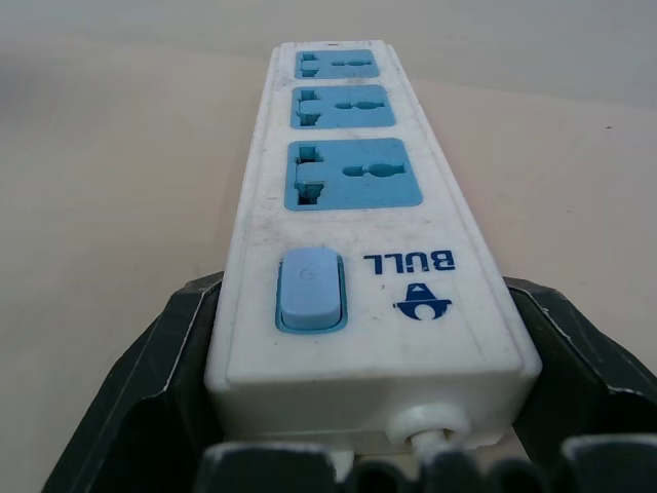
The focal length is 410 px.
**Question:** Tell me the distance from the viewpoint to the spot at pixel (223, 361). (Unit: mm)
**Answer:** About 65 mm from the camera.

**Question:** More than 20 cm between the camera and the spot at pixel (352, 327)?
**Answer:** no

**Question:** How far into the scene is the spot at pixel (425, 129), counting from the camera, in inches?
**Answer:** That's 4.8 in.

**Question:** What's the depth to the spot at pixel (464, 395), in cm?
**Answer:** It's about 6.7 cm away.

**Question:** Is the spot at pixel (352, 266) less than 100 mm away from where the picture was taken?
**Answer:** yes

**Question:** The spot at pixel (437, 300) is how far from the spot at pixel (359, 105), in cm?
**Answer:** Approximately 8.3 cm.

